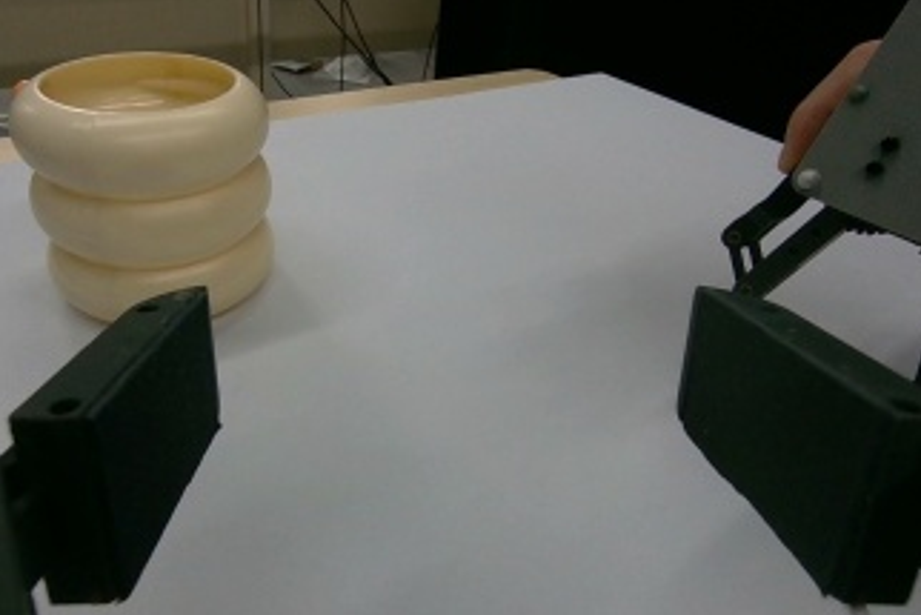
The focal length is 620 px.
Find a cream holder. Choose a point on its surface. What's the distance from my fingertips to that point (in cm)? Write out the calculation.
Where the fingertips would meet: at (456, 313), depth ≈ 11.2 cm
Cream holder: at (135, 127), depth ≈ 22.4 cm
Ahead = object depth − fingertip depth = 22.4 − 11.2 = 11.2 cm
Right of the fingertips ≈ -10.5 cm
Down from the fingertips ≈ -6.1 cm
Total distance = √(ahead² + right² + down²) = √(11.2² + (-10.5)² + (-6.1)²) = 16.5 cm
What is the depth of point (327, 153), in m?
0.450
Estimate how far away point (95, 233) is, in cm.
24.1
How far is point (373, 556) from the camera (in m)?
0.195
